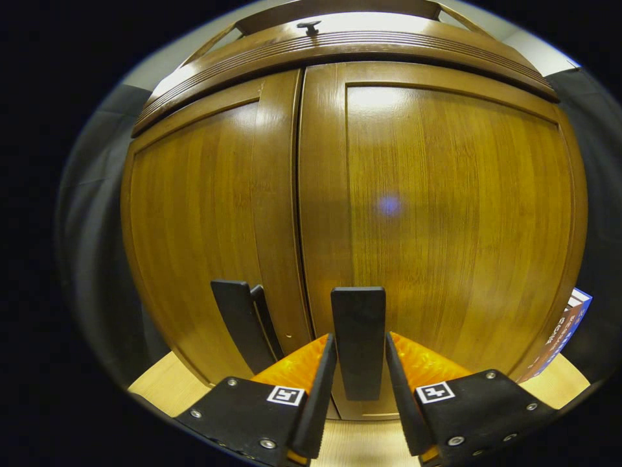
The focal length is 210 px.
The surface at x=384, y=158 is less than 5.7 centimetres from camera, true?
no
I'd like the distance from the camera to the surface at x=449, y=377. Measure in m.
approximately 0.056 metres
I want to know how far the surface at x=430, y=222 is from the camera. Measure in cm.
approximately 12.6 centimetres
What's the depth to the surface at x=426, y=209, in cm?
approximately 12.5 centimetres
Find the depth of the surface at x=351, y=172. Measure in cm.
approximately 13.3 centimetres
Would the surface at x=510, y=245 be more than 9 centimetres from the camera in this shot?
yes
